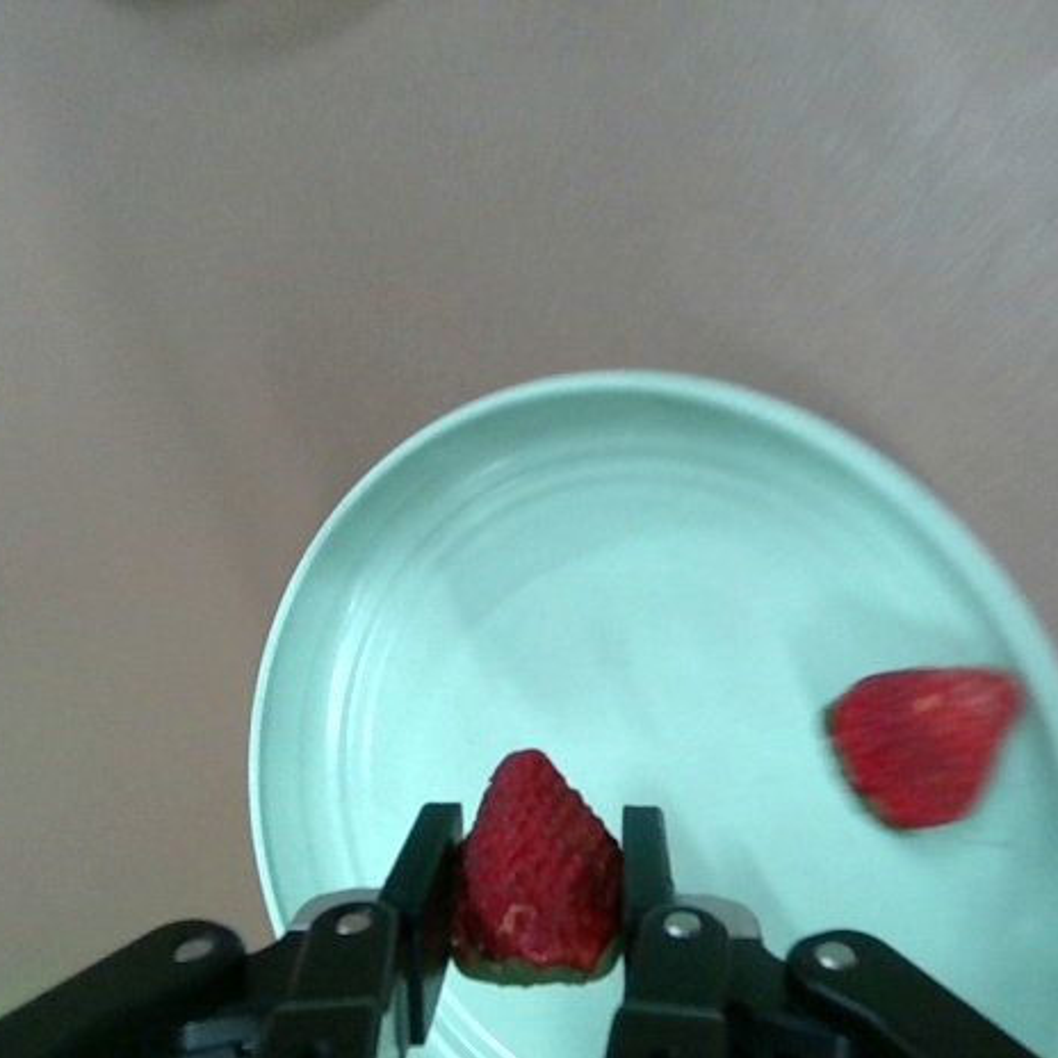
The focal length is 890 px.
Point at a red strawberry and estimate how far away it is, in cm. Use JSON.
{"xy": [536, 865], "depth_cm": 13.4}
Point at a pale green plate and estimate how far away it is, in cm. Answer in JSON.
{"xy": [612, 550], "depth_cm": 21.0}
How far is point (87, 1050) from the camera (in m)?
0.092
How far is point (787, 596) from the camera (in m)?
0.193
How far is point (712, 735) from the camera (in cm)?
20.3
